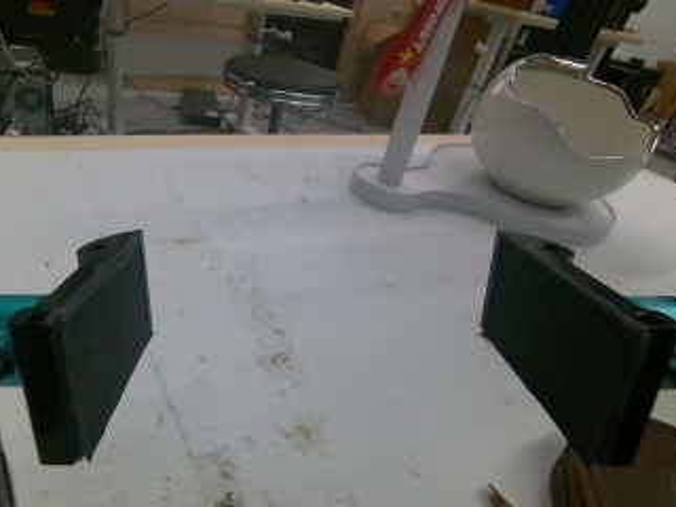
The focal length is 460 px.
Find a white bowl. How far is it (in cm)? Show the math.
Position in the image: (565, 142)
Edges: (489, 89), (623, 184)
Apparent size = sqrt((623 - 489)^2 + (184 - 89)^2) = 164 px
Actual size: about 12.6 cm
Distance from the camera = focal length * actual size / apparent size = 460 * 12.6 / 164 = 35.3 cm
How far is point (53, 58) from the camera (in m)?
2.331
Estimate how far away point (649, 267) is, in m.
0.364
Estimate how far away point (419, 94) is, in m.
0.327
